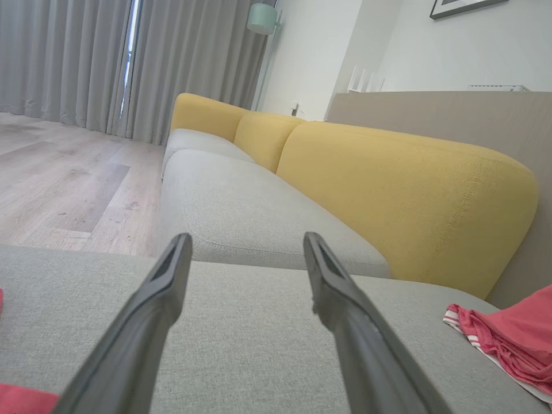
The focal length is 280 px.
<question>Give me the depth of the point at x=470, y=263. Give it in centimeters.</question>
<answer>75.5 centimeters</answer>
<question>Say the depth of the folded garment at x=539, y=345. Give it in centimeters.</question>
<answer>36.1 centimeters</answer>
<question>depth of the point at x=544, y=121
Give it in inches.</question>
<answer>33.4 inches</answer>
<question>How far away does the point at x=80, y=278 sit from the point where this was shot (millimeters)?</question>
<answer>270 millimeters</answer>
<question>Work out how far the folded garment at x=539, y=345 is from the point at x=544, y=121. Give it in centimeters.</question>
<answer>76.9 centimeters</answer>
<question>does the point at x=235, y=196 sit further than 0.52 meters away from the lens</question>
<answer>yes</answer>
